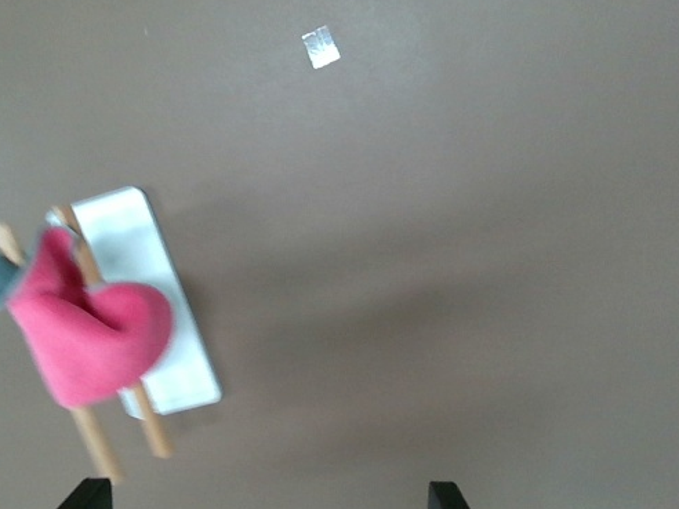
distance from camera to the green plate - Not in the image
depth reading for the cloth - 0.407 metres
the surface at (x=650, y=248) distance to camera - 0.515 metres
